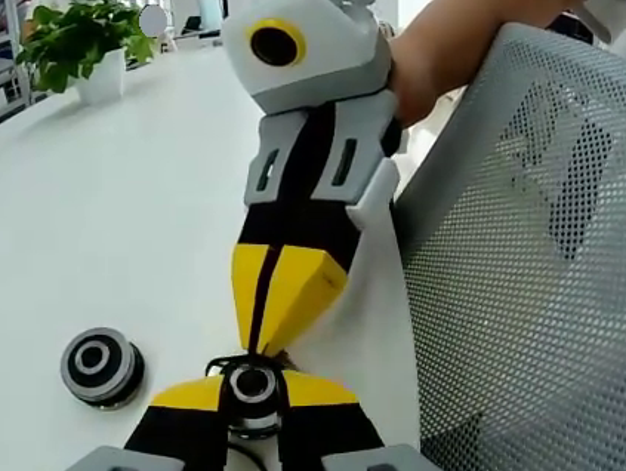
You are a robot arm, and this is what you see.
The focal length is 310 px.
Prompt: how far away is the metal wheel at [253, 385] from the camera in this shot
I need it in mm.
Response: 122 millimeters, roughly.

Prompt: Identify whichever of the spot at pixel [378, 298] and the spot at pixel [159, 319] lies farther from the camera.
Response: The spot at pixel [378, 298], it's more distant.

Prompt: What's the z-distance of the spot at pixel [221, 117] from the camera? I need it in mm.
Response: Estimated at 434 millimeters.

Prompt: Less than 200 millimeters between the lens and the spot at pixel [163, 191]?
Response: nope

